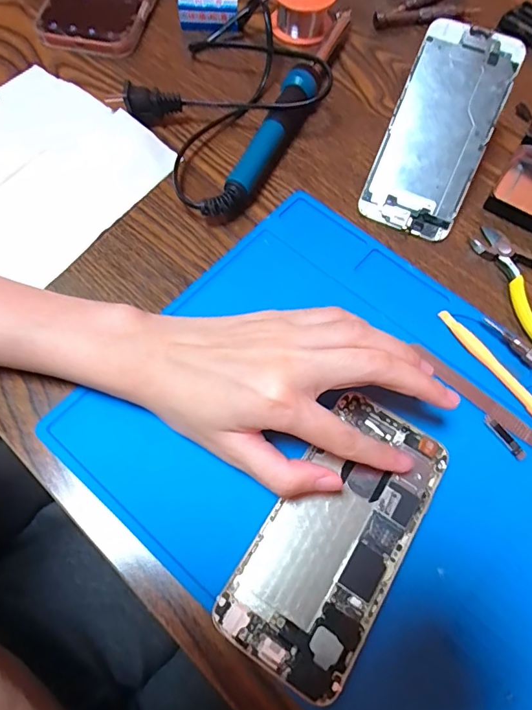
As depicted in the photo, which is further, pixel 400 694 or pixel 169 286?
pixel 169 286

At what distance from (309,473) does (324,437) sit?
1.9 cm

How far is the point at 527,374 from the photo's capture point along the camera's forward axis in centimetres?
26.8

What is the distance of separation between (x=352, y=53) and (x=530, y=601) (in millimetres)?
424

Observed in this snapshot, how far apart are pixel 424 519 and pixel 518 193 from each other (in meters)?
0.284

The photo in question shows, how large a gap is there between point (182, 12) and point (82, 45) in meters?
0.089

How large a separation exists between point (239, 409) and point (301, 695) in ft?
0.418

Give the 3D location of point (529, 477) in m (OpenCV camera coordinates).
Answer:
(0.143, 0.066, 0.244)

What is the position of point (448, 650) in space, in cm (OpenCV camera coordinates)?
(8.5, 13.8, 21.0)

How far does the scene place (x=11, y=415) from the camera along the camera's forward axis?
0.251 m

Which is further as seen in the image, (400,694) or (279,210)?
(279,210)

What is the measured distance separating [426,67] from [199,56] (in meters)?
0.192

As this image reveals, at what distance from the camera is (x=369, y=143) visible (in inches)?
13.53

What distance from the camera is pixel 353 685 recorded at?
0.203 metres

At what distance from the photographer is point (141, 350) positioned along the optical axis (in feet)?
0.741

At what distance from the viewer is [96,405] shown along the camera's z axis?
252 millimetres

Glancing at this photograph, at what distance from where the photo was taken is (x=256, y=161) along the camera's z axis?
0.309 meters

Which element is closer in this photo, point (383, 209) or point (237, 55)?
point (383, 209)

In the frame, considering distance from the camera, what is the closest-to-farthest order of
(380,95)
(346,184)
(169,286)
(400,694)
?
1. (400,694)
2. (169,286)
3. (346,184)
4. (380,95)

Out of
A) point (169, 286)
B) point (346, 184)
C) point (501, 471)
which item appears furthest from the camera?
point (346, 184)

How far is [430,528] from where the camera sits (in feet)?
0.750

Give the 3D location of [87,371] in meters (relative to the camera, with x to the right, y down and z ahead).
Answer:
(-0.089, 0.008, 0.227)

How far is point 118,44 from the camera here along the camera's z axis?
0.369m
